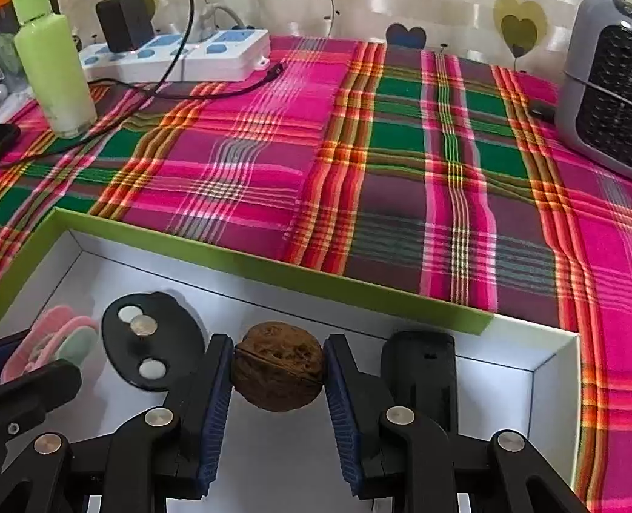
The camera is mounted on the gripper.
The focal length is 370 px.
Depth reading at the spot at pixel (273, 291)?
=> Close to 14.7 cm.
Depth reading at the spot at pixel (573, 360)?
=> Close to 10.7 cm.
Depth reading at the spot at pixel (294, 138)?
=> Close to 23.8 cm.
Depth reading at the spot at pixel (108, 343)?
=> Close to 12.2 cm.
